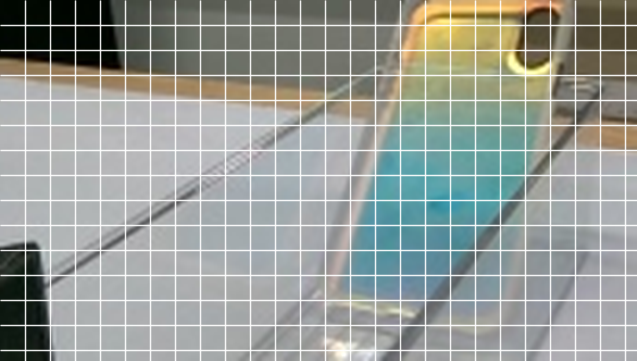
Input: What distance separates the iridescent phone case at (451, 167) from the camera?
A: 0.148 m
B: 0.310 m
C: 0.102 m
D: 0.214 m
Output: B
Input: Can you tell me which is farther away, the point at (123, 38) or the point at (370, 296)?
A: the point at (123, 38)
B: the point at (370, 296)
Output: A
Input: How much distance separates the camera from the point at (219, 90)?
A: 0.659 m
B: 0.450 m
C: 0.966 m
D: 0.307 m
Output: A
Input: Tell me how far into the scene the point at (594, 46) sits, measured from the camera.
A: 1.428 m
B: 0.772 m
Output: A
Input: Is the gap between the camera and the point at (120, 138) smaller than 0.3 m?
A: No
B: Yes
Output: A
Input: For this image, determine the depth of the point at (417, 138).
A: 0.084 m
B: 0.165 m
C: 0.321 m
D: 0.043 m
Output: C
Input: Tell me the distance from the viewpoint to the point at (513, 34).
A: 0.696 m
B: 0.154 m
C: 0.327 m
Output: C
